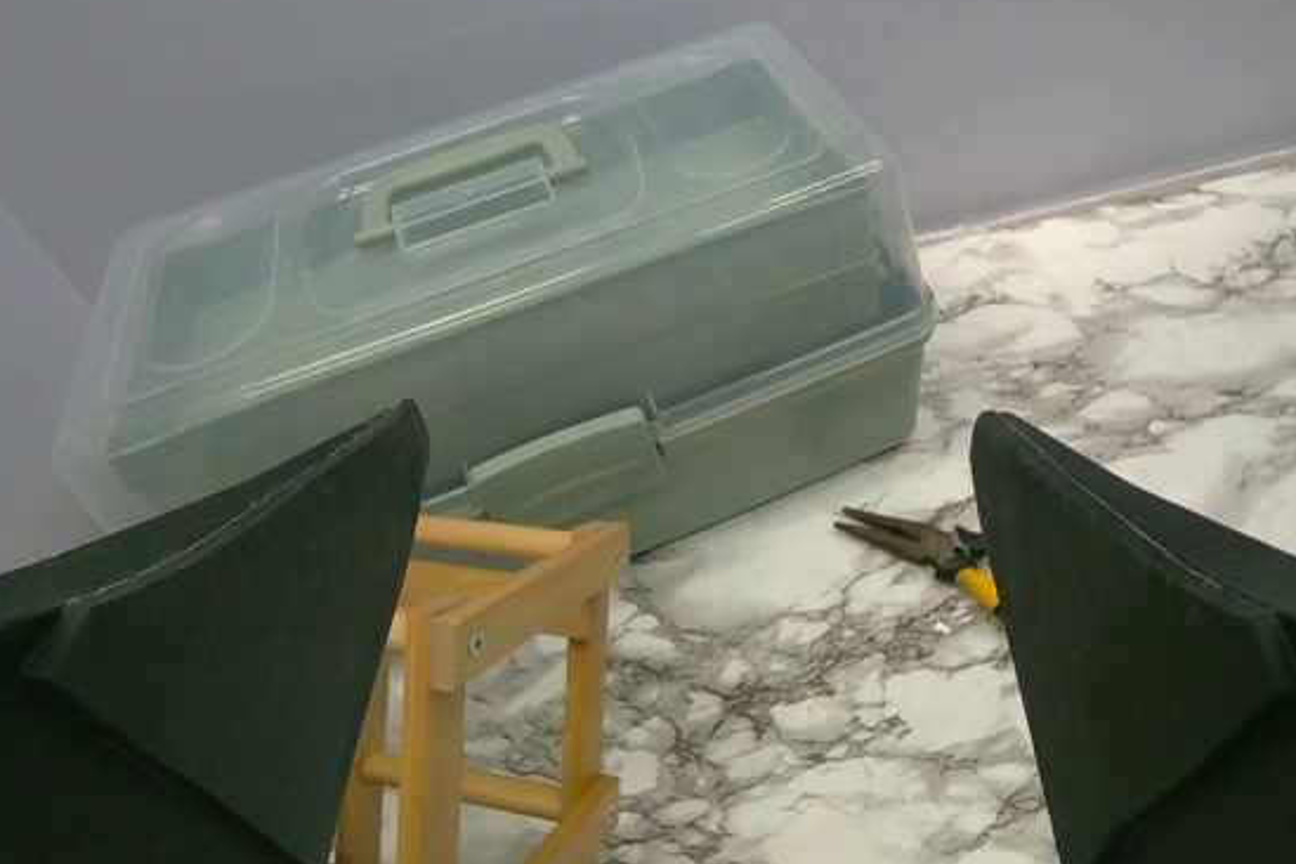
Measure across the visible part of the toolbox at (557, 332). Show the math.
Physical span ~ 40.7 cm
Endpoints: (74, 492), (910, 216)
Apparent span = sqrt((910 - 74)**2 + (492 - 216)**2) = 880 px
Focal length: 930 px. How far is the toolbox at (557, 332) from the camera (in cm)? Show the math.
Depth = focal length * physical span / apparent span = 930 * 40.7 / 880 = 43.0 cm
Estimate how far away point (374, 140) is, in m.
0.607
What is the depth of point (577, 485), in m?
0.460
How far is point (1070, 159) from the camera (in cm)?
70.7
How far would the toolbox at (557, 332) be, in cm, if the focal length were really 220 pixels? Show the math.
Depth = focal length * physical span / apparent span = 220 * 40.7 / 880 = 10.2 cm
